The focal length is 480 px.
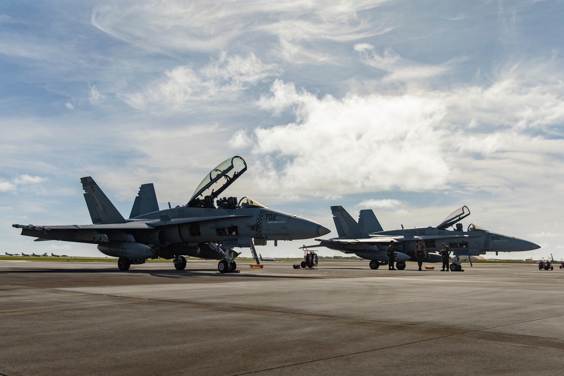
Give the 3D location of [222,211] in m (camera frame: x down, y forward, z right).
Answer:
(1.09, 22.09, -2.73)

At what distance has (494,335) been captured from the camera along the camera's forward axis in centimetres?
528

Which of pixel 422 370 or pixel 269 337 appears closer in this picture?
pixel 422 370

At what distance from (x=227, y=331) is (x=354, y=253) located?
32.0 metres

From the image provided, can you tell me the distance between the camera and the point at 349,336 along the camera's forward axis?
5.18 metres

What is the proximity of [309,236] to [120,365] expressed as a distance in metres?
15.9

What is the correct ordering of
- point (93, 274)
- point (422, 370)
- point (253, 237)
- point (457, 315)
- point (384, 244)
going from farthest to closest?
point (384, 244) → point (253, 237) → point (93, 274) → point (457, 315) → point (422, 370)

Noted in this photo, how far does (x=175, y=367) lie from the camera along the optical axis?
3.83 metres

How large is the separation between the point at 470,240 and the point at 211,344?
114 feet

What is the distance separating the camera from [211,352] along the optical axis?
14.2ft

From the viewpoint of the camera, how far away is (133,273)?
19.2 metres

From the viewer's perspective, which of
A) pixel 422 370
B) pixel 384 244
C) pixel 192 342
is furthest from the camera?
pixel 384 244

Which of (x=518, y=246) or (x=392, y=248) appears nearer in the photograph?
(x=392, y=248)

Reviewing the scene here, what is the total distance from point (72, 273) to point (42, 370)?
56.2 feet

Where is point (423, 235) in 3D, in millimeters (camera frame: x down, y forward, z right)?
(3660, 36750, 10830)

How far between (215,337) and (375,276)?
14.8 metres

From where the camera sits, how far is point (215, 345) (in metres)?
4.66

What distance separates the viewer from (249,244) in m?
20.7

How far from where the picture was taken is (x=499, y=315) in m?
6.80

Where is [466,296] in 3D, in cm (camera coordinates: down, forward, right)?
(218, 963, 370)

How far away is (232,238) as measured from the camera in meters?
21.4

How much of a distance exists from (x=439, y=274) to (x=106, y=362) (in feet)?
66.8

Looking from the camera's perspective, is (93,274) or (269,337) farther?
(93,274)
